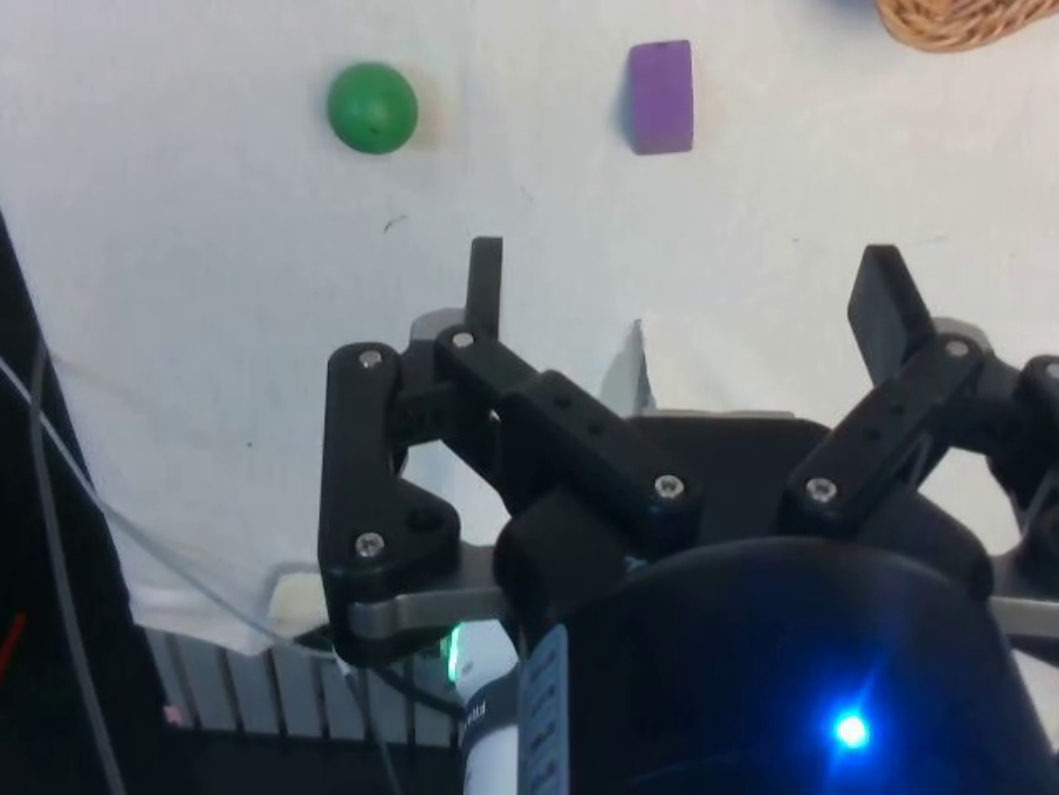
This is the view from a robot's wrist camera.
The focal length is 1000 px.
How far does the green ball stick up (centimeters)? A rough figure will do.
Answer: 4 centimetres
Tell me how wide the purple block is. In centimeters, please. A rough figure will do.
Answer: 3 centimetres
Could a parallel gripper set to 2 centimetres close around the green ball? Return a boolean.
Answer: false
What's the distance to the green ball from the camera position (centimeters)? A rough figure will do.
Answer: 48 centimetres
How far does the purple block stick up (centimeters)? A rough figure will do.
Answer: 3 centimetres
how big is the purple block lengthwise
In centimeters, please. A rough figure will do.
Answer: 5 centimetres
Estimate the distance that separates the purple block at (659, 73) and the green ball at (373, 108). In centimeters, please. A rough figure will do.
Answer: 14 centimetres
